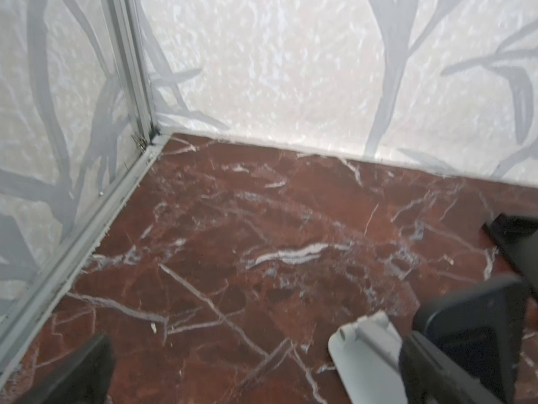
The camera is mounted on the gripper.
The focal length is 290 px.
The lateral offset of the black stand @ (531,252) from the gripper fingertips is 324mm to the right.
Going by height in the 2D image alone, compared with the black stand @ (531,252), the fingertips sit lower.
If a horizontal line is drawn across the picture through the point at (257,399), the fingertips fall above it.
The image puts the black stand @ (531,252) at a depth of 340mm.
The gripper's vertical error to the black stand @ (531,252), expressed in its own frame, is 131mm down.
